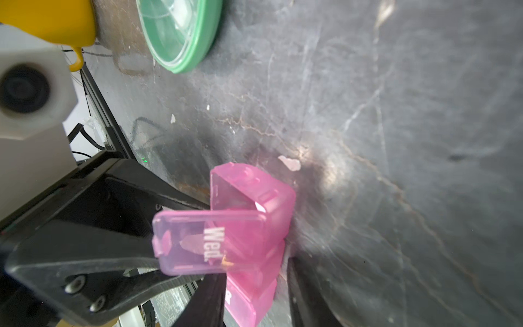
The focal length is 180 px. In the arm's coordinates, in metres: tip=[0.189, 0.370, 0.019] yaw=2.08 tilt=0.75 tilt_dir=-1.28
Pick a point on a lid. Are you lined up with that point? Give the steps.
Lid: at (195, 243)
Where the gripper would land, going straight down: (257, 266)
Gap right in the picture ≈ -0.011 m
Gap up in the picture ≈ 0.024 m
Picture right, in the arm's axes = (cos(yaw), sin(yaw)) = (cos(2.08), sin(2.08)) = (-0.487, 0.873)
Picture up, in the arm's axes = (-sin(yaw), cos(yaw)) = (-0.873, -0.487)
Move = gap right × picture right + gap up × picture up = -0.011 × (-0.487, 0.873) + 0.024 × (-0.873, -0.487) = (-0.016, -0.021) m
Goal = tip + move = (0.189, 0.370) + (-0.016, -0.021) = (0.173, 0.349) m
Length of the move = √((-0.016)² + (-0.021)²) = 0.026 m
Lined up (within 0.02 m)? 0.026 ≥ 0.02, so no
